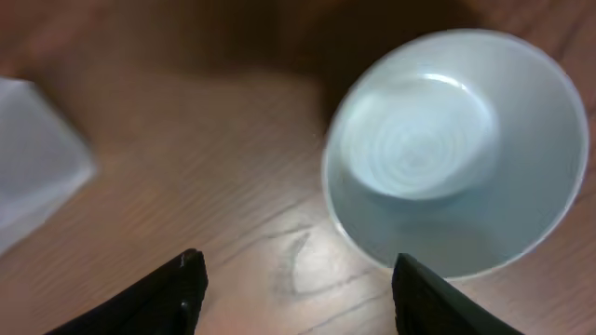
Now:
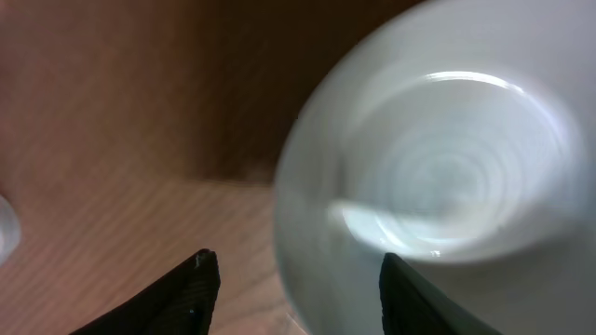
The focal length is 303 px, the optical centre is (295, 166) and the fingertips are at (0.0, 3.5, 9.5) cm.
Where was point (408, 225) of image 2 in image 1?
[392, 175]
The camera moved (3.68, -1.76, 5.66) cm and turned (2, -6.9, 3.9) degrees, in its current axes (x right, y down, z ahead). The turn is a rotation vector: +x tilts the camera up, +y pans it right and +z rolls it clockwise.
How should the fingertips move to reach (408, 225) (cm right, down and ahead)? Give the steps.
Match in image 1: (392, 175)
Lens distortion: small
Without the rotation = (392, 175) rotated by (-2, 6.9, -3.9) degrees = (435, 178)
Disparity in y = 178 - 225 = -47 px
Pixels from centre = 178 - 166 = 12 px
Depth = (focal length × move down - pixels from centre × move ahead) / disparity = (303 × (-1.76) - 12 × 5.66) / (-47) = (-533.28 - 67.92) / (-47) = -601.2 / (-47) = 12.8 cm
Right of the camera = (x - centre x) × depth / focal length = (408 - 295) × 12.8 / 303 = 4.8 cm
Down from the camera = (y - centre y) × depth / focal length = (225 - 166) × 12.8 / 303 = 2.5 cm
Offset = (right, down, depth) - fingertips = (4.8, 2.5, 12.8) - (0.0, 3.5, 9.5) = (4.8, -1.0, 3.3) cm
Between the fingers? no
